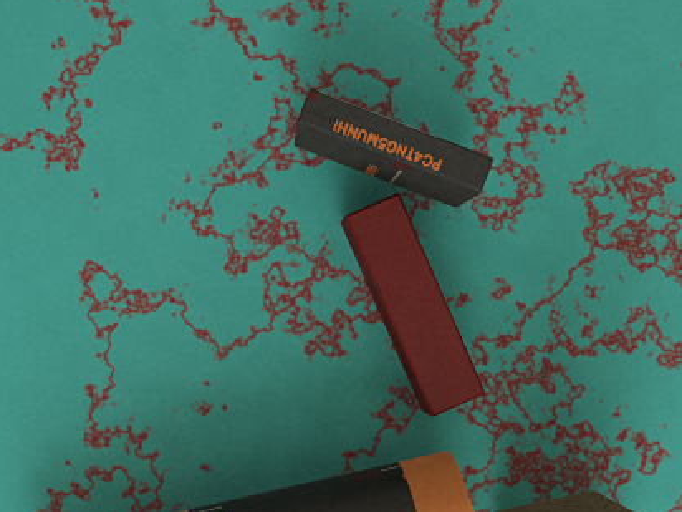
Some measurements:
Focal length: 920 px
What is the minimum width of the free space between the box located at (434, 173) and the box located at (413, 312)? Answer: 5 millimeters
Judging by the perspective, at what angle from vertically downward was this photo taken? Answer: 6 degrees
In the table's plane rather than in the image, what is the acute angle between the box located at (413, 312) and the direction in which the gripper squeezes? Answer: 66 degrees
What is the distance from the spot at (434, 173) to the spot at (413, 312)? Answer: 41 millimeters
